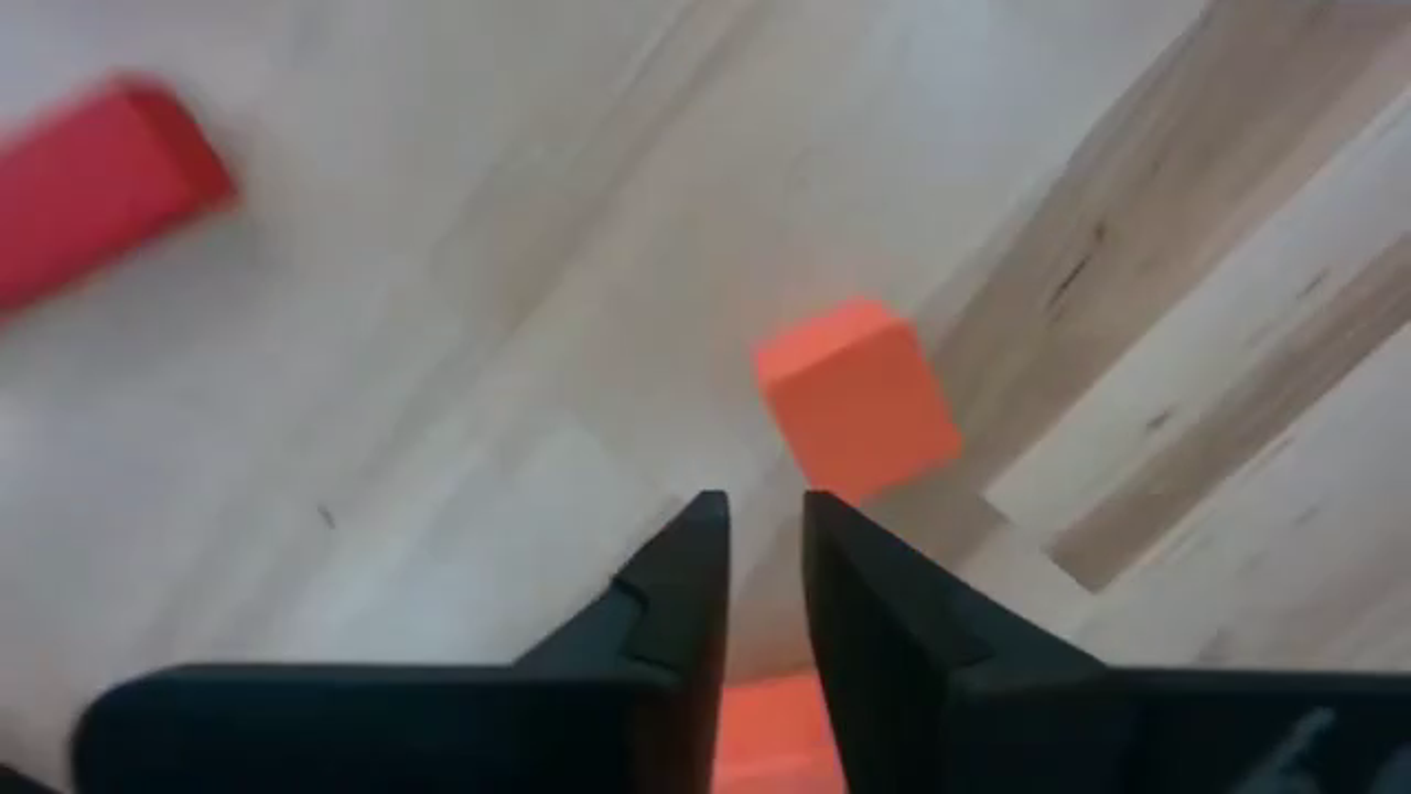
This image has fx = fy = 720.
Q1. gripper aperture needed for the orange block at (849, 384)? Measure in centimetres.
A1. 3.0

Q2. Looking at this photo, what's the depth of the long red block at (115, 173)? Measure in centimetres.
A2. 13.1

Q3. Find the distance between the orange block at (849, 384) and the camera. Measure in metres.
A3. 0.135

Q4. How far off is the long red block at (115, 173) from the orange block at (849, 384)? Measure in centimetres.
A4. 14.2

